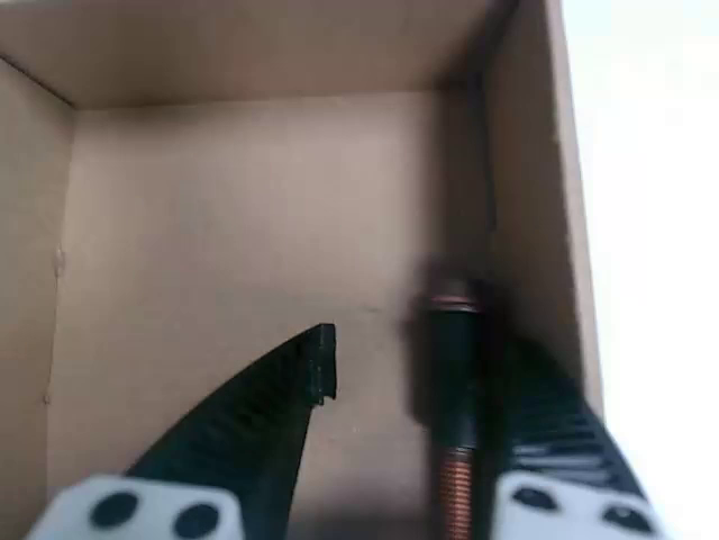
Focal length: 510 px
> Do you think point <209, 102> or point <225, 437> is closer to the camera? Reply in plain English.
Point <225, 437> is in front.
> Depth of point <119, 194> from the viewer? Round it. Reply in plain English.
Roughly 19 cm.
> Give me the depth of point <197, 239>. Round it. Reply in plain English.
Close to 18 cm.
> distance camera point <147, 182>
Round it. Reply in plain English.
Around 19 cm.
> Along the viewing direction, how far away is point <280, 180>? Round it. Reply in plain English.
That's 18 cm.
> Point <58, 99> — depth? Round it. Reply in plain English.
Roughly 19 cm.
